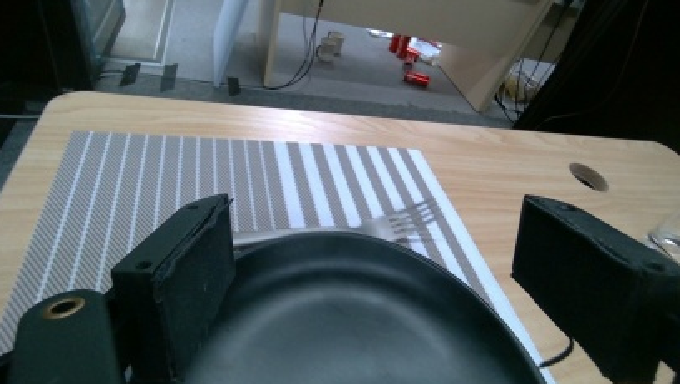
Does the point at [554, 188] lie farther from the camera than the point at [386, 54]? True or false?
false
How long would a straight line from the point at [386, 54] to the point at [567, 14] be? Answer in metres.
0.96 m
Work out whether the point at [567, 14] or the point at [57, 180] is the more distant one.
the point at [567, 14]
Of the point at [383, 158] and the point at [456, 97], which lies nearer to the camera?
the point at [383, 158]
